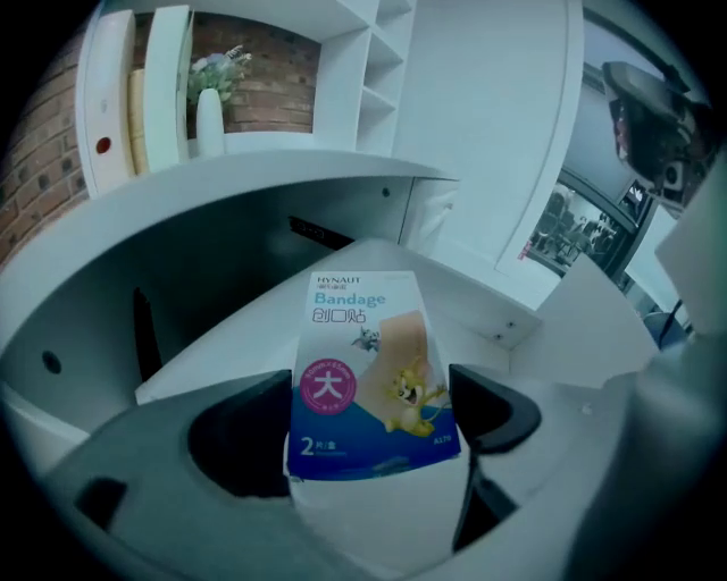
Operator: From this vantage point, how far off is pixel (x=478, y=259)?
Robot: 97.8 centimeters
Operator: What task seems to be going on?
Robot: Moving a bandage box at an open drawer
Operator: How far off is pixel (x=361, y=191) from whoever took this picture?
Robot: 25.9 centimeters
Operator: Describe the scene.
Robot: A gripper holds a small blue-and-white bandage box with cartoon characters on it, in front of an open white drawer. Above the drawer are white shelves with binders and a vase of flowers against a brick-patterned wall. On the right, a window or glass panel shows a room or area beyond.
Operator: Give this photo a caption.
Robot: Gripper holding a bandage box by an open drawer
